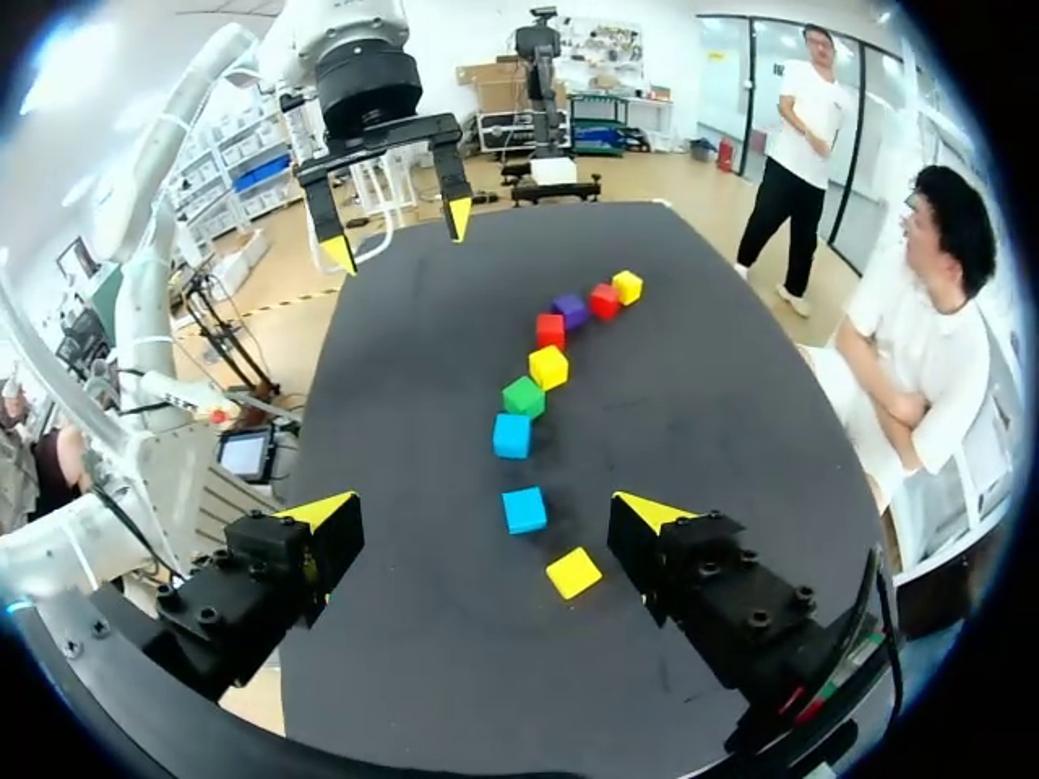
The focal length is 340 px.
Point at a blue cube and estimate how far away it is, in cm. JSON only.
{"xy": [525, 507], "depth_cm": 25.8}
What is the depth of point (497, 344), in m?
0.411
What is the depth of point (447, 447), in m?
0.331
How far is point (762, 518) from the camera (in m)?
0.236
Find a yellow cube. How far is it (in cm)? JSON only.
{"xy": [549, 369], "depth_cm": 34.3}
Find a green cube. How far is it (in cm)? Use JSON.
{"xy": [525, 398], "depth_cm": 32.3}
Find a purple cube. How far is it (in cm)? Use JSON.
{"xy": [572, 307], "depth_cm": 39.7}
